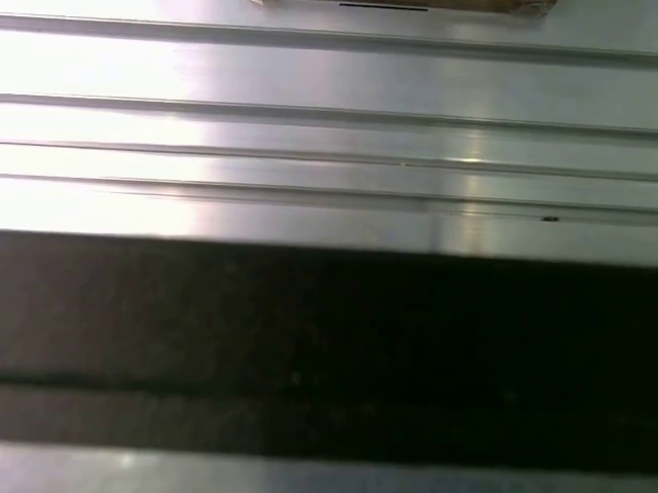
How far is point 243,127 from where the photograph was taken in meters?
0.204

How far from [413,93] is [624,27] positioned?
0.368 ft

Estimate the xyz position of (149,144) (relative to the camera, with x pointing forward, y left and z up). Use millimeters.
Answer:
(205, 90, 54)

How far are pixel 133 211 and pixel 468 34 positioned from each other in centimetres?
19.0

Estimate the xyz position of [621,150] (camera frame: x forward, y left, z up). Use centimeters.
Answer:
(20.5, -15.0, 5.1)

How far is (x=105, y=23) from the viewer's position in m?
0.200

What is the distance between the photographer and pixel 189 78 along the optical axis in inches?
7.93

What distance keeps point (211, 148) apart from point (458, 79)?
128 mm

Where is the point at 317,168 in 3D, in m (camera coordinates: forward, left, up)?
(0.207, 0.005, 0.041)

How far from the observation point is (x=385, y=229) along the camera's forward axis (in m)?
0.206

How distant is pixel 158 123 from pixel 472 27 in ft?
0.540

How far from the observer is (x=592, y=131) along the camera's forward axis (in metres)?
0.204

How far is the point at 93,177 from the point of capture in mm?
206

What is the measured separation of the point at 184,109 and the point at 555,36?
19.0 centimetres

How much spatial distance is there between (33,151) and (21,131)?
1.1 centimetres

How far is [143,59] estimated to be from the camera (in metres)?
0.201

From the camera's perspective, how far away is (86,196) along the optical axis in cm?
20.6

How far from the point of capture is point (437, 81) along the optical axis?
0.663ft
